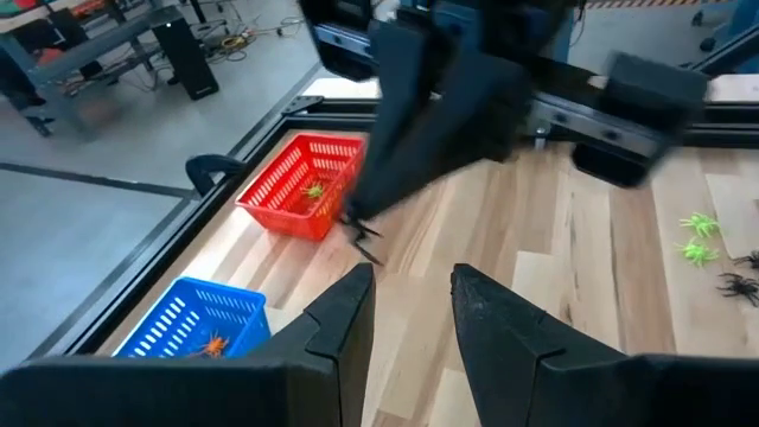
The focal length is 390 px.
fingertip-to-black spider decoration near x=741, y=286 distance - 38 centimeters
